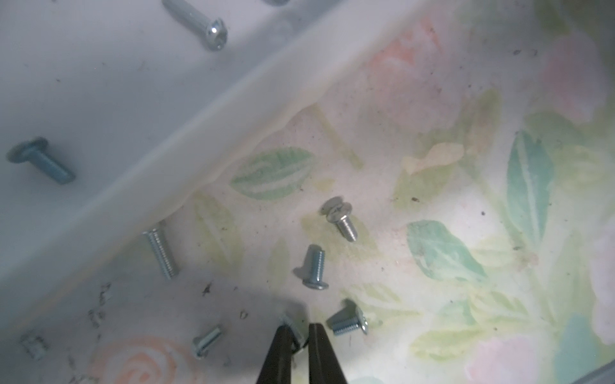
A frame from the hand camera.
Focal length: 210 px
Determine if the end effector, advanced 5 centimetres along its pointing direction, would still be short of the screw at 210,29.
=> No.
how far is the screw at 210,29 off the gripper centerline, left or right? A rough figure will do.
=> That's 0.03 metres to the left.
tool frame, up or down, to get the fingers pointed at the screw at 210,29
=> It's up.
